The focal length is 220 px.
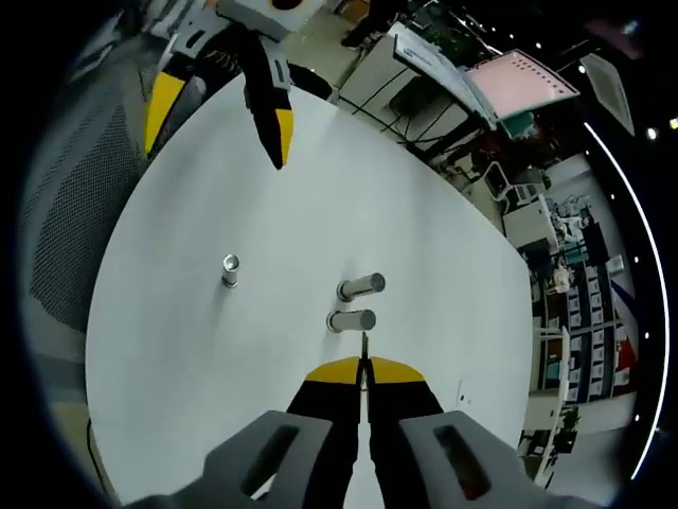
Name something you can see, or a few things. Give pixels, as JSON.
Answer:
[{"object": "cotter pin", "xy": [363, 345]}]

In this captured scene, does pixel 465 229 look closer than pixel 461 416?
No

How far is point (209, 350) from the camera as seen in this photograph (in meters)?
0.173

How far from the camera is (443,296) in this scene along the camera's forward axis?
14.81 inches

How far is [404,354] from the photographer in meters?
0.298

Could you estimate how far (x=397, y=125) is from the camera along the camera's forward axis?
79.79 inches

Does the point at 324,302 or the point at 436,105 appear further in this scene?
the point at 436,105

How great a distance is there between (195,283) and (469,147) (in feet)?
7.383

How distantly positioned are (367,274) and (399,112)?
97.25 inches

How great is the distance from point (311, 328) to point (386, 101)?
208.5 centimetres

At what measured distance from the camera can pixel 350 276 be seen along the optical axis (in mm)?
284

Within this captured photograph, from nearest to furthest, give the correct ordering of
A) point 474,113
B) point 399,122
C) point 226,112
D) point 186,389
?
point 186,389, point 226,112, point 474,113, point 399,122

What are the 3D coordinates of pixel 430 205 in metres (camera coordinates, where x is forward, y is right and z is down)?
(0.425, 0.155, -0.111)

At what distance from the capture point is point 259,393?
0.187m

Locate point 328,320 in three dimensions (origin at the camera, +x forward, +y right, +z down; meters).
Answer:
(0.249, -0.028, 0.069)

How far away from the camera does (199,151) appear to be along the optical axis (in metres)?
0.210

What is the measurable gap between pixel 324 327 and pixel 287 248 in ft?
0.324

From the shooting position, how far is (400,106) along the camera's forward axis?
201.9 centimetres
